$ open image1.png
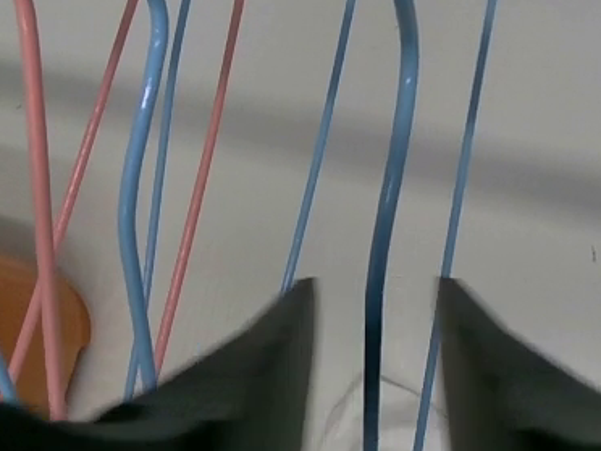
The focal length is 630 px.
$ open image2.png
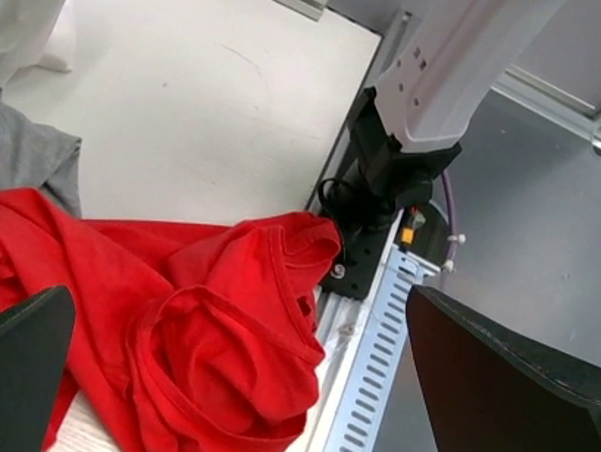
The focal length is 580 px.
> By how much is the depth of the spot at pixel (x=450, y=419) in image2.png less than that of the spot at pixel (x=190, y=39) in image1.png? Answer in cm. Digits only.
49.6
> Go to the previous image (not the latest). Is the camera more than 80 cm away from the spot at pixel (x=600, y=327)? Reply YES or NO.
NO
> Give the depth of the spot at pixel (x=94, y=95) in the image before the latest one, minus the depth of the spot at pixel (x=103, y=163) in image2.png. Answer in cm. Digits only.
11.3
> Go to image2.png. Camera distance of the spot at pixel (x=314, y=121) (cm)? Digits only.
62.3
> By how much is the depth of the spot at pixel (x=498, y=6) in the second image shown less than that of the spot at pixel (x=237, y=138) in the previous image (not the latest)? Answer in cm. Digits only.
25.2
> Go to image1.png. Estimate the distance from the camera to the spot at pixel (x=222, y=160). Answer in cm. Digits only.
58.4
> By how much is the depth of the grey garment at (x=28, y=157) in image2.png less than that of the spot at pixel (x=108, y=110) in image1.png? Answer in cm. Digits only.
16.0
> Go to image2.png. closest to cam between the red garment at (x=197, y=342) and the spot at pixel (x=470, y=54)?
spot at pixel (x=470, y=54)
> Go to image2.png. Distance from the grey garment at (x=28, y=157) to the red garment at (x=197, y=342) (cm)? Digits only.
21.2
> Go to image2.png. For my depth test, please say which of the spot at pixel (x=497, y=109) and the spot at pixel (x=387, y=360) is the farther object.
spot at pixel (x=497, y=109)
